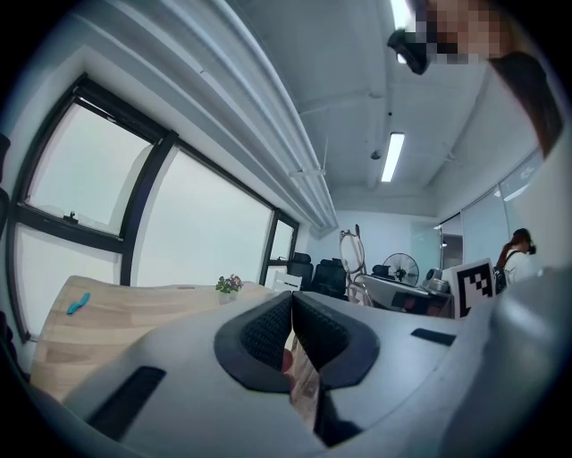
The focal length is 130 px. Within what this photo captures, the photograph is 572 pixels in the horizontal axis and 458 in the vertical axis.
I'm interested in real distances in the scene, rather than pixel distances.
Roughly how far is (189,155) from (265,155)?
2.385ft

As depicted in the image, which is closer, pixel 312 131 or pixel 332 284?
pixel 312 131

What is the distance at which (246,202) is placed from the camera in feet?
5.449

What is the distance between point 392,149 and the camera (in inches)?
61.55

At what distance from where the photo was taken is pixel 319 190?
6.400 feet

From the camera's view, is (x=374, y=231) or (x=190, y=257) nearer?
(x=190, y=257)

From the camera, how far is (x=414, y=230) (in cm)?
254.5

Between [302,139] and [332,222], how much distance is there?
2.412m

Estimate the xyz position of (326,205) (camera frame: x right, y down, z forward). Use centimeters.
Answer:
(66.8, -38.4, 226.7)

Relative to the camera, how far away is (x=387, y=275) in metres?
1.685

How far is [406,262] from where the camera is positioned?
201.5 centimetres

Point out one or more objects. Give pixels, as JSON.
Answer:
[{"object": "glasses", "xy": [352, 255]}]

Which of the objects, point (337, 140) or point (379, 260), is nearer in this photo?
point (337, 140)

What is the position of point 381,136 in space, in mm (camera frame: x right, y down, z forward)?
(1637, -1603, 1827)

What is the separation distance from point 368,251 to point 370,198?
4.764ft

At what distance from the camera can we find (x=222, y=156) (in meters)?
1.020

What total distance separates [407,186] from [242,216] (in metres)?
4.080

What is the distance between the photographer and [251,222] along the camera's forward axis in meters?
1.784
